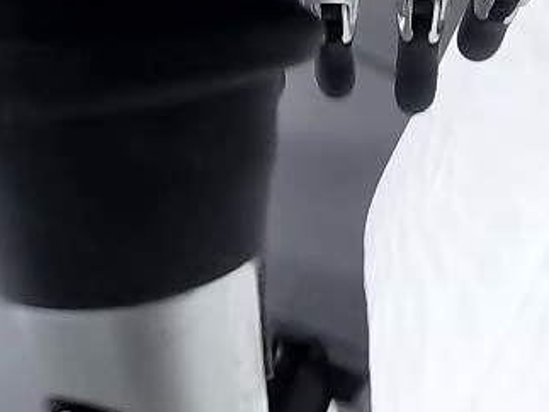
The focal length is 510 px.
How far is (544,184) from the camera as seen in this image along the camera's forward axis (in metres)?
0.50

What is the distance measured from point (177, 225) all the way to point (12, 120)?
1.9 centimetres

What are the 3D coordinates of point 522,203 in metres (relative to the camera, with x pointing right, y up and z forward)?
(0.275, 0.003, 0.535)

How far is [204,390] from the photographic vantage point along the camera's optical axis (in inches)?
2.75

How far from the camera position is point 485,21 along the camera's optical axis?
0.13 m

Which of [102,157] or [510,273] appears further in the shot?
[510,273]

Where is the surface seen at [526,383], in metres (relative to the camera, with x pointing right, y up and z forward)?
(0.191, -0.136, 0.370)

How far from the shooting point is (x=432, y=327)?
0.66 metres

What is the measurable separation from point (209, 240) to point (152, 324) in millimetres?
12

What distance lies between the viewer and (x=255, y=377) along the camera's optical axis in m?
0.08

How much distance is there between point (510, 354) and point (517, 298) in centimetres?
5.8

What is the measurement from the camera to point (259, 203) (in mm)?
69

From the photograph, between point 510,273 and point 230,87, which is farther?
point 510,273

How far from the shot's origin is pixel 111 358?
0.07 metres

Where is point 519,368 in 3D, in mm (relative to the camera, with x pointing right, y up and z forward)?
(195, -130, 388)

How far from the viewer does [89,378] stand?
0.223 ft

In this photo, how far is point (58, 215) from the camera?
2.39 inches

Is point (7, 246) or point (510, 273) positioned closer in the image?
point (7, 246)

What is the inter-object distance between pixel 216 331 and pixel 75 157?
0.090 feet
